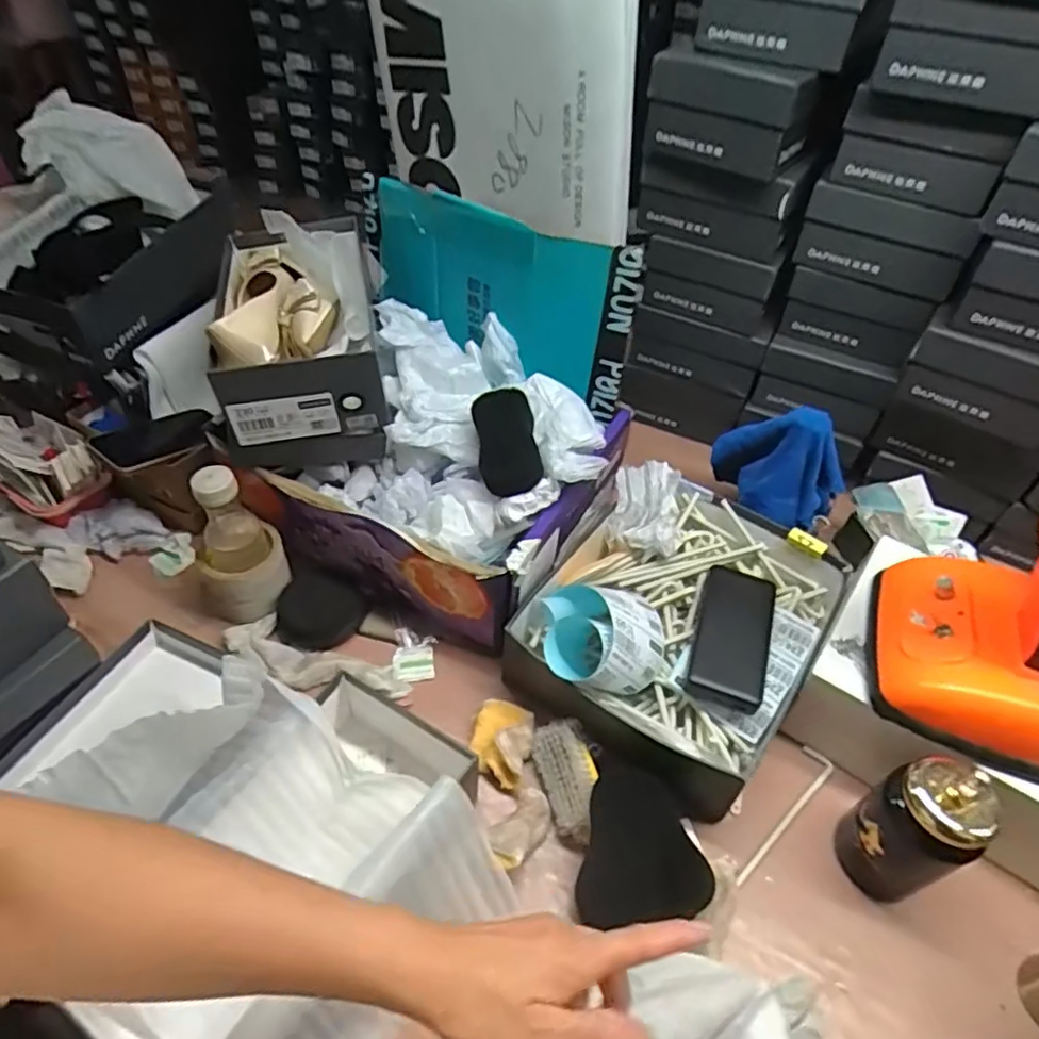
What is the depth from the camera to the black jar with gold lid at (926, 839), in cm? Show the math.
Edges: (840, 865), (992, 783)
Physical size across the line of sight ≈ 14.3 cm
Size in the image = √((992 − 840)² + (865 − 783)²) = 173 px
Focal length ≈ 680 px
Distance from the camera = focal length × physical size ÷ size in the image = 680 × 14.3 ÷ 173 = 56.2 cm
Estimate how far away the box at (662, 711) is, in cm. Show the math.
Edges: (744, 510), (603, 745)
Physical size across the line of sight ≈ 29.2 cm
Size in the image = √((744 − 603)² + (745 − 510)²) = 274 px
Distance from the camera = focal length × physical size ÷ size in the image = 680 × 29.2 ÷ 274 = 72.5 cm
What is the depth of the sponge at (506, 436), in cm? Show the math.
Edges: (494, 389), (515, 496)
Physical size across the line of sight ≈ 11.5 cm
Size in the image = √((515 − 494)² + (496 − 389)²) = 109 px
Distance from the camera = focal length × physical size ÷ size in the image = 680 × 11.5 ÷ 109 = 71.7 cm
